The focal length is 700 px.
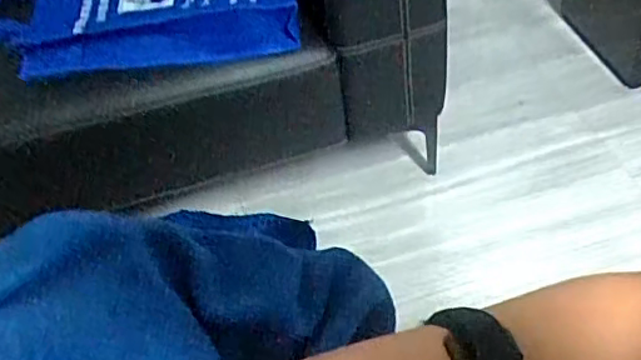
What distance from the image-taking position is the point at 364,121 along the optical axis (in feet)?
5.161

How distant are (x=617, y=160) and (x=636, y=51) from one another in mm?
365

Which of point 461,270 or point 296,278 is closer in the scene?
point 296,278

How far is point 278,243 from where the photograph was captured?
1.256 feet

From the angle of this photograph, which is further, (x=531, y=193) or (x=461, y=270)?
(x=531, y=193)

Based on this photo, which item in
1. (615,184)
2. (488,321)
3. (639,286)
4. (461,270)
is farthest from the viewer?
(615,184)

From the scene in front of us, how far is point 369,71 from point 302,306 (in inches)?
44.05

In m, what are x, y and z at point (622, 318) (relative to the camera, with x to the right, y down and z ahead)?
(0.161, 0.073, 0.358)

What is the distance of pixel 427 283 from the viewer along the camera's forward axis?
4.394 ft

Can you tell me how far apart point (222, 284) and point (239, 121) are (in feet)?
3.629

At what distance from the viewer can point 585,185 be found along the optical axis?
1.520m

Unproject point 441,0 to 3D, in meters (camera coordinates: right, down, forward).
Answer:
(0.230, -0.339, 1.334)

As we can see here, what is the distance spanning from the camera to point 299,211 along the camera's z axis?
4.893 ft

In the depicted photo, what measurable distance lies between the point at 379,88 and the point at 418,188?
24.0 cm

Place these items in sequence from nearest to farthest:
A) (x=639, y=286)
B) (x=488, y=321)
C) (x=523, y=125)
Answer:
(x=488, y=321)
(x=639, y=286)
(x=523, y=125)

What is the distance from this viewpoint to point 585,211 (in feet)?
4.888

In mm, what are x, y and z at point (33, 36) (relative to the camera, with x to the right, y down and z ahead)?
(-529, -263, 1375)

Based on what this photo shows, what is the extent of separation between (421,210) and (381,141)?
204mm

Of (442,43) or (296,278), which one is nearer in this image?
(296,278)

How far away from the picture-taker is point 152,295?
1.122ft

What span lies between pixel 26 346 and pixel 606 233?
51.58 inches

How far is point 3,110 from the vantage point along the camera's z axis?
54.48 inches

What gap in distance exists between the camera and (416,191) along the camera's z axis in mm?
1549
